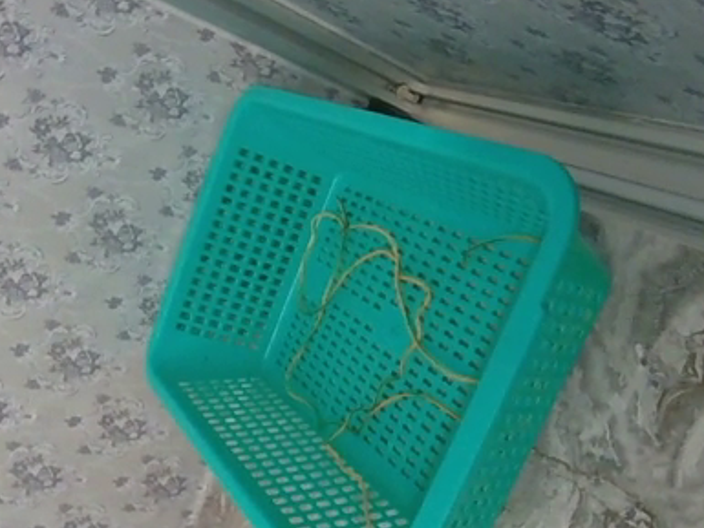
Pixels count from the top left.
What's the distance to the spot at pixel 99,304 from the camera position? around 583 millimetres
What's the distance to the spot at pixel 57,300 from the camera position? around 561 millimetres
What's the distance to the spot at pixel 256,459 from the camera position? around 494 millimetres
What's the distance to the spot at pixel 244,468 from the camera position? around 478 millimetres
What's the distance to the spot at pixel 141,238 from the camera position? around 587 millimetres
What's the distance to the spot at pixel 253,351 from the camera position? around 636 millimetres
The spot at pixel 313,179 is how far from the spot at pixel 244,468? around 260 millimetres
